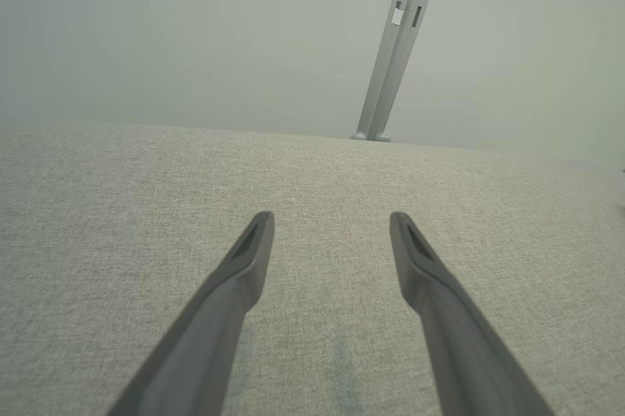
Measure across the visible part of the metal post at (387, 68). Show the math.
Physical size ~ 6.7 cm
Opposite edges: (374, 65), (404, 73)
Size in the image = sqrt((404 - 374)**2 + (73 - 65)**2) = 31 px
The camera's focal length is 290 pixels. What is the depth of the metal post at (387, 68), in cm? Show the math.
Distance = focal length * physical size / size in the image = 290 * 6.7 / 31 = 62.7 cm
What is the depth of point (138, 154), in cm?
23.9
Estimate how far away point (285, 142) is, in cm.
31.2
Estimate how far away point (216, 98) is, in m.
0.556
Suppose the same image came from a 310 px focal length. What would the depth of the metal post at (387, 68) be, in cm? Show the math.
Distance = focal length * physical size / size in the image = 310 * 6.7 / 31 = 67.0 cm
